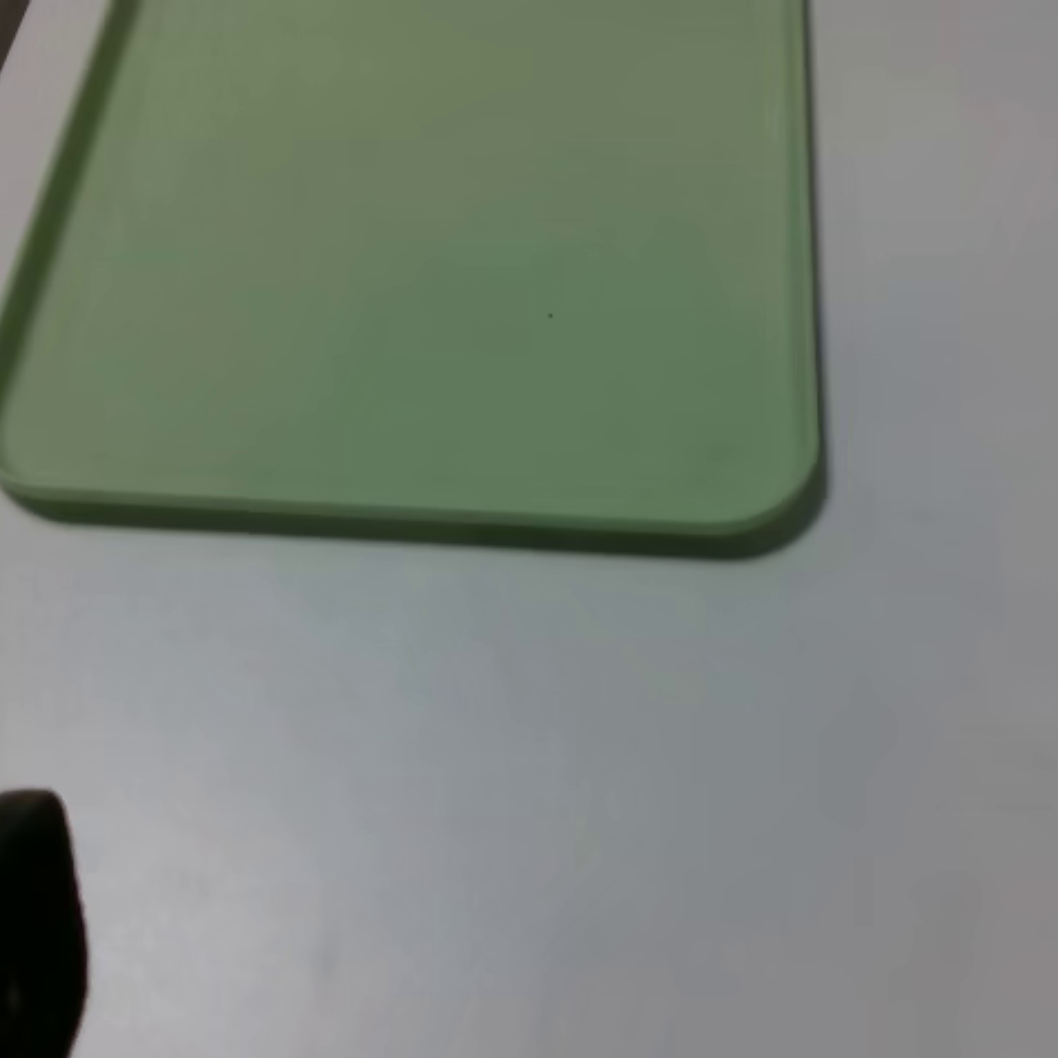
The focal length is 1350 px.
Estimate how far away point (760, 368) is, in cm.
42.8
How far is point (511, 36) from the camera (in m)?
0.508
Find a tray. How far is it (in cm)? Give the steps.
Position in the image: (402, 268)
Edges: (14, 277), (814, 277)
Apparent size = 814 - 14 = 800 px
Actual size ≈ 26.0 cm
Distance = focal length × actual size / apparent size = 1350 × 26.0 / 800 = 43.9 cm
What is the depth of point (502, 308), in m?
0.441
